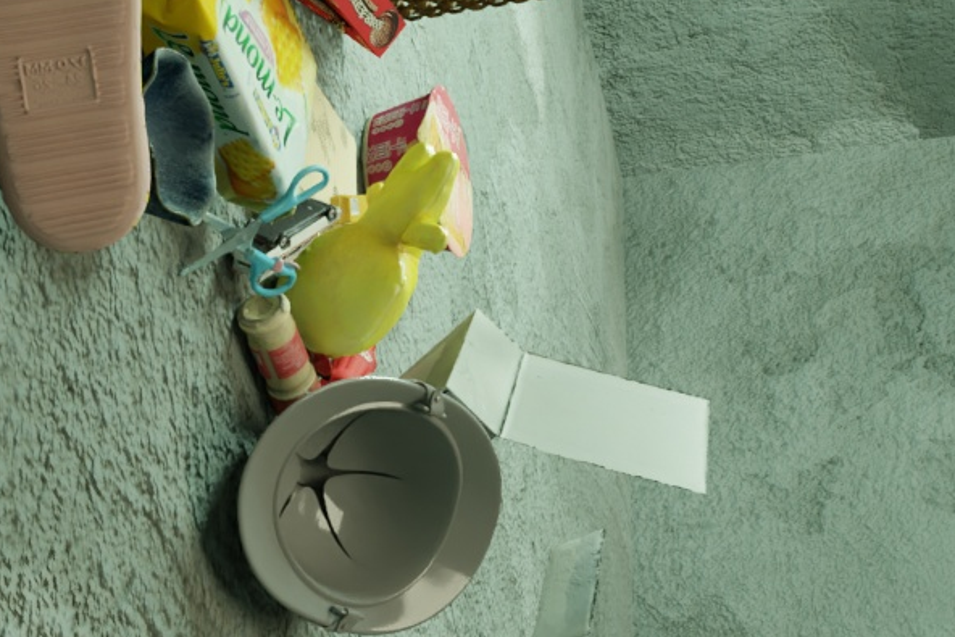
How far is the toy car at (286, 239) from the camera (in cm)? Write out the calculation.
Edges: (238, 266), (338, 206)
Real size parallel to the image plane ≈ 8.8 cm
Apparent size = √((338 - 238)² + (266 - 206)²) = 117 px
Focal length ≈ 1480 px
Depth = focal length · real size / apparent size = 1480 · 8.8 / 117 = 111.3 cm
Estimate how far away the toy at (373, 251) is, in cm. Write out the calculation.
Edges: (296, 328), (460, 165)
Real size parallel to the image plane ≈ 18.3 cm
Apparent size = √((460 - 296)² + (328 - 165)²) = 231 px
Depth = focal length · real size / apparent size = 1480 · 18.3 / 231 = 117.2 cm
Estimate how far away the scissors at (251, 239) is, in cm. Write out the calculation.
Edges: (189, 272), (305, 166)
Real size parallel to the image plane ≈ 11.0 cm
Apparent size = √((305 - 189)² + (272 - 166)²) = 157 px
Depth = focal length · real size / apparent size = 1480 · 11.0 / 157 = 103.7 cm
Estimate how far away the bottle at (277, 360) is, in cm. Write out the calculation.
Edges: (253, 295), (299, 399)
Real size parallel to the image plane ≈ 8.5 cm
Apparent size = √((299 - 253)² + (399 - 295)²) = 114 px
Depth = focal length · real size / apparent size = 1480 · 8.5 / 114 = 110.4 cm
